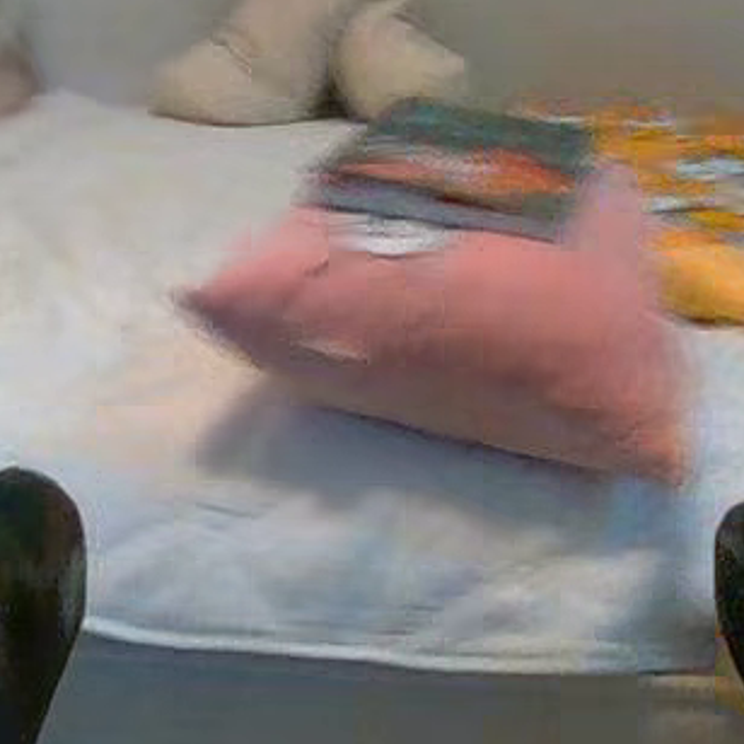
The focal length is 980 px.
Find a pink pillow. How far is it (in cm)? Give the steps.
Location: (518, 346)
Opposite edges: (271, 374), (664, 323)
Span in pixels = √((664 − 271)² + (374 − 323)²) = 396 px
Physical span ≈ 21.3 cm
Distance from the camera = focal length × physical span ÷ span in pixels = 980 × 21.3 ÷ 396 = 52.7 cm
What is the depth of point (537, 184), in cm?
56.5
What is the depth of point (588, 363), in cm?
48.3
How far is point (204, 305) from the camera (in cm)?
50.7
